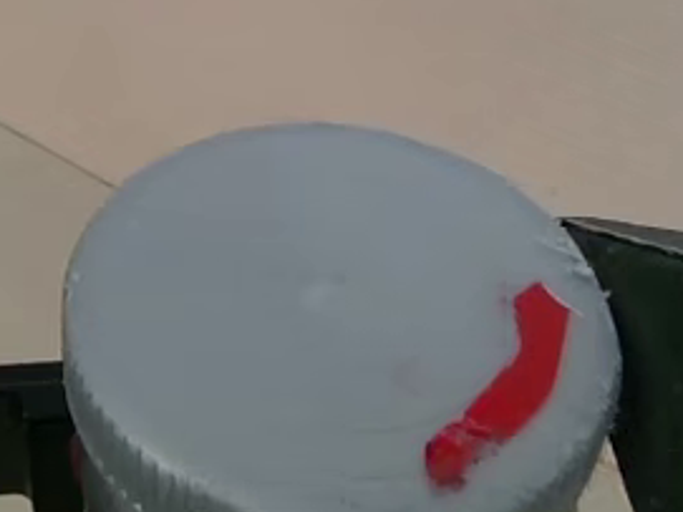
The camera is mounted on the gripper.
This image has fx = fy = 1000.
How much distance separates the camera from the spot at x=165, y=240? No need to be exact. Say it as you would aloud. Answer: eight centimetres
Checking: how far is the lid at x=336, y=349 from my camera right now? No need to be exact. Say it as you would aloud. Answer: eight centimetres
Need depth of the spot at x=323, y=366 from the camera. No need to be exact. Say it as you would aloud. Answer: eight centimetres
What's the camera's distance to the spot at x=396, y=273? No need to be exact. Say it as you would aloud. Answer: eight centimetres
